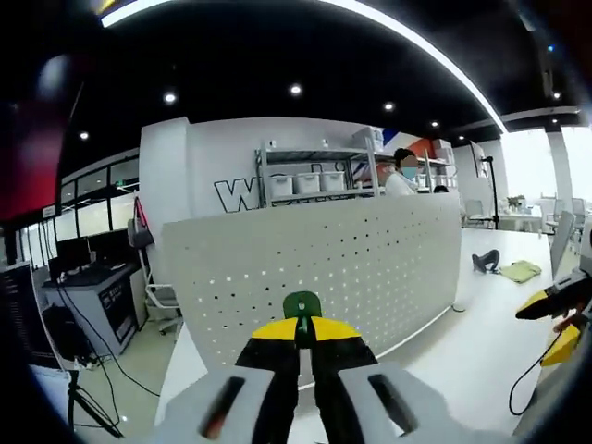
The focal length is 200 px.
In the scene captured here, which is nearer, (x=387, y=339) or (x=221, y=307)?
(x=221, y=307)

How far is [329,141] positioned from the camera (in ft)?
9.793

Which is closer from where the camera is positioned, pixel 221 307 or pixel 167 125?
pixel 221 307

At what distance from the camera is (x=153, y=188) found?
190.9 centimetres

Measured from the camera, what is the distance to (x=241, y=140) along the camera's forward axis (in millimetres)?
2524

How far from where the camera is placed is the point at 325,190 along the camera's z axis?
2.339m

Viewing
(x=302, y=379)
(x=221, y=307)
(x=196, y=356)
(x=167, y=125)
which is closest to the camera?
(x=221, y=307)

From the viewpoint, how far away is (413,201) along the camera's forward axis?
364 millimetres

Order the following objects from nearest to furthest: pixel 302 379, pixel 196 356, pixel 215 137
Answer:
pixel 302 379, pixel 196 356, pixel 215 137

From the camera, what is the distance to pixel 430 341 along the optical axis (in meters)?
0.358

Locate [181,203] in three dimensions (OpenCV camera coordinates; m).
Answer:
(-1.456, -0.286, 2.058)

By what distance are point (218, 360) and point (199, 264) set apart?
17.6 centimetres

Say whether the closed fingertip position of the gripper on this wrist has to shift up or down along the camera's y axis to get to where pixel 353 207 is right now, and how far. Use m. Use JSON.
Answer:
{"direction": "up", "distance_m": 0.081}

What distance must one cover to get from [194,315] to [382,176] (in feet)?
11.307

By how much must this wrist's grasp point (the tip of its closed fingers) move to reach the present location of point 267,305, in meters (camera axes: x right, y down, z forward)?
(-0.048, 0.070, 0.153)

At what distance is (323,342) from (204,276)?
22.5 centimetres

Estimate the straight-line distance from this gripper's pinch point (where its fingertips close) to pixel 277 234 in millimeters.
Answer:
160

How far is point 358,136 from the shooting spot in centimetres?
279.6

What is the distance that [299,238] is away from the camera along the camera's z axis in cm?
28.7

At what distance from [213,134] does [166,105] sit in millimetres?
980

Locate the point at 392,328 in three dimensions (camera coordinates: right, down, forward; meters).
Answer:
(0.212, 0.237, 0.372)

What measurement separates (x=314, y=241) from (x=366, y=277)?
12.6 centimetres

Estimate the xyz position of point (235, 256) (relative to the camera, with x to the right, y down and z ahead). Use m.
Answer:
(-0.091, 0.042, 0.259)

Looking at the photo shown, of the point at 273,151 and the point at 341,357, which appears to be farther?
the point at 273,151

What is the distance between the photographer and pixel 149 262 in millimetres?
1917

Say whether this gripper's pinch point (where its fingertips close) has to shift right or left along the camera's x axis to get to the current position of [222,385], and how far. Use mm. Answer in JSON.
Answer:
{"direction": "left", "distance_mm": 23}

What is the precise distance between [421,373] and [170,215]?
8.491ft
